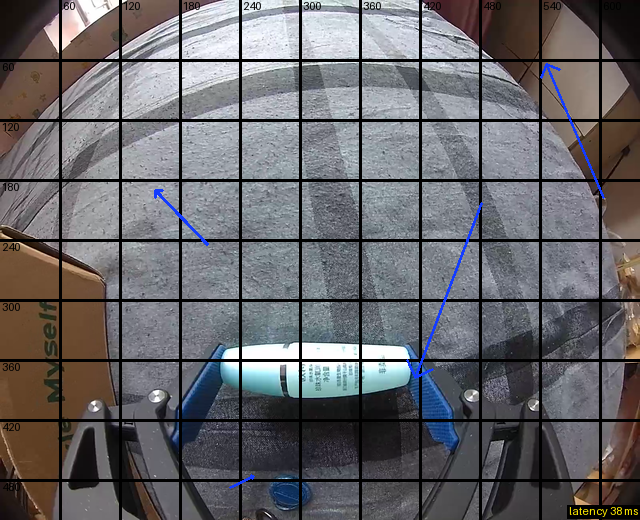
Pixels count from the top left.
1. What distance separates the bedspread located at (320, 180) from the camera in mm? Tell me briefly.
About 162 mm from the camera.
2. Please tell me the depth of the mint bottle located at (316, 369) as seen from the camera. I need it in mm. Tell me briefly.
About 102 mm.
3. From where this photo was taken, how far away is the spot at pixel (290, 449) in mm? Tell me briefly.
I'd say 125 mm.
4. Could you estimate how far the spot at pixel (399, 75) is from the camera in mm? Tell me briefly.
Looks like 193 mm.
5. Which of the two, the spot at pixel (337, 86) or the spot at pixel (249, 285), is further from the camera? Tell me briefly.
That would be the spot at pixel (337, 86).
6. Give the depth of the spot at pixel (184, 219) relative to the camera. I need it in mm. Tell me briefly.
The camera is 160 mm from the spot at pixel (184, 219).
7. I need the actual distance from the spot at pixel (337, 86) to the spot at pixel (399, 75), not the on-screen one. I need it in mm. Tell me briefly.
Close to 81 mm.
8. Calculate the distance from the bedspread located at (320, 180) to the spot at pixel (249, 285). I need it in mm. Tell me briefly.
It's about 85 mm.
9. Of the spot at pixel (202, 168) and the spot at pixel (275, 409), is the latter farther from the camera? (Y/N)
N
